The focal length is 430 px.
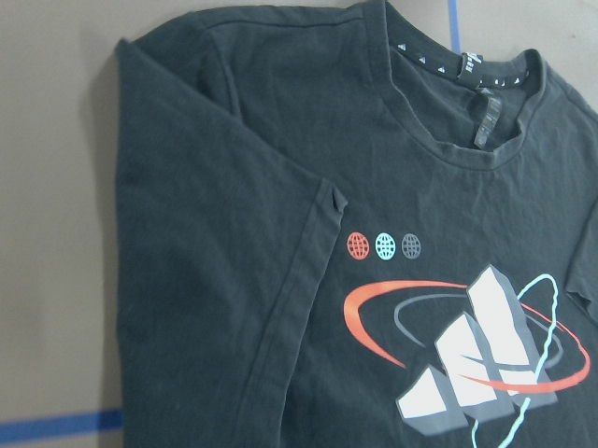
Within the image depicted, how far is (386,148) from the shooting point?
1.016ft

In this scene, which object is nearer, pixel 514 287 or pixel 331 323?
pixel 331 323

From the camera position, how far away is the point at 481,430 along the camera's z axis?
0.317m

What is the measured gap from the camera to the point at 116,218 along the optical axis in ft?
0.716

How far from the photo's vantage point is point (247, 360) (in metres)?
0.237

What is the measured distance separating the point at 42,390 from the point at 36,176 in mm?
98

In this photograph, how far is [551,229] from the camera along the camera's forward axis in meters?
0.390

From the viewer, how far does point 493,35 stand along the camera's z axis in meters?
0.393

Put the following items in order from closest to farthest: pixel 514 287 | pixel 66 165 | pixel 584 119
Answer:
pixel 66 165 → pixel 514 287 → pixel 584 119

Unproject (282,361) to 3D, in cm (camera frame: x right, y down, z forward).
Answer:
(-0.9, 7.6, 24.6)

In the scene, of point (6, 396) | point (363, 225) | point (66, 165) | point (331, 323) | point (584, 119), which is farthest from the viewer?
point (584, 119)

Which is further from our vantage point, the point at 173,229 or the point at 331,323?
the point at 331,323

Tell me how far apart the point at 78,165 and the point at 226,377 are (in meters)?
0.132

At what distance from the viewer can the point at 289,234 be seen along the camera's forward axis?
10.35 inches

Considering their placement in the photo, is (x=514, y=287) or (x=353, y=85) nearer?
(x=353, y=85)

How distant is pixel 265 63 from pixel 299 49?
28 mm

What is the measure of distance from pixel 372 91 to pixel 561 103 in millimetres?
239

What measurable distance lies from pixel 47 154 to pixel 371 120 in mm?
202

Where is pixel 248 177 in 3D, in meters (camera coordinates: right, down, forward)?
(-0.030, -0.029, 0.254)

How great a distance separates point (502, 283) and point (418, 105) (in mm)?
157

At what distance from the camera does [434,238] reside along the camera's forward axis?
0.321 meters

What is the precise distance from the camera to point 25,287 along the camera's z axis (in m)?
0.196

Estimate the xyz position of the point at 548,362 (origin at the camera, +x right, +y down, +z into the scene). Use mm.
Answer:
(208, 114, 363)
